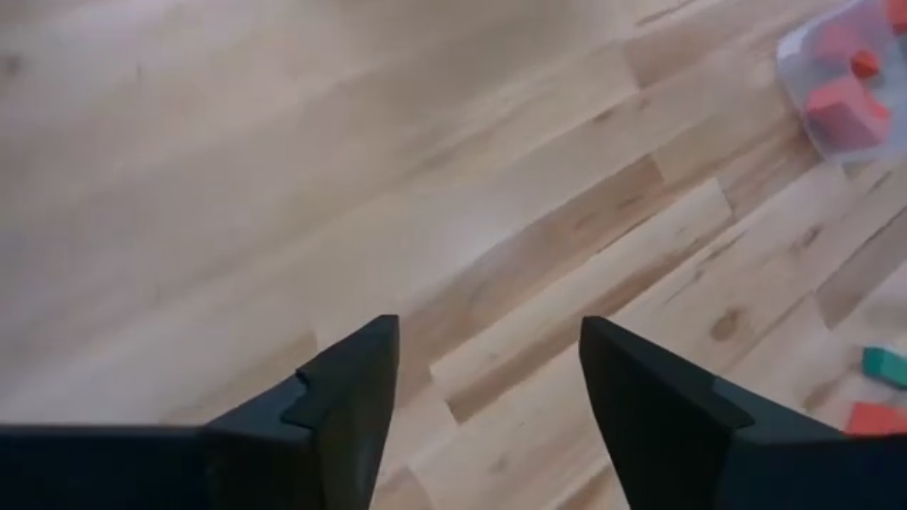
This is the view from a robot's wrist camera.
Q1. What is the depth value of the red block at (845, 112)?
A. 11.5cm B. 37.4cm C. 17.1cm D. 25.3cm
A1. B

